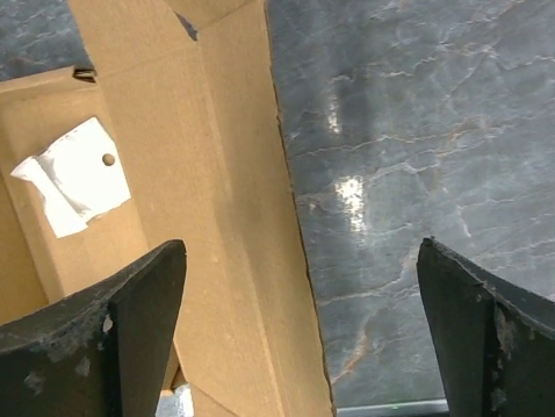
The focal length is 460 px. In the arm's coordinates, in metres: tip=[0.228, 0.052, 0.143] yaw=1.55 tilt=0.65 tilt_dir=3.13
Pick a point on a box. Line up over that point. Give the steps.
Box: pixel (173, 27)
Going straight down, the gripper lands at: (300, 251)
Error right in the image ≈ -0.043 m
Error up in the image ≈ 0.073 m
Image right, in the arm's axes = (cos(yaw), sin(yaw)) = (cos(1.55), sin(1.55)) = (0.021, 1.000)
Image up, in the arm's axes = (-sin(yaw), cos(yaw)) = (-1.000, 0.021)
Move = error right × image right + error up × image up = -0.043 × (0.021, 1.000) + 0.073 × (-1.000, 0.021) = (-0.074, -0.041) m
Target = tip + move = (0.228, 0.052) + (-0.074, -0.041) = (0.154, 0.011) m
Distance to move = √((-0.074)² + (-0.041)²) = 0.085 m
Lined up to begin with (within 0.02 m)? 0.085 ≥ 0.02, so no
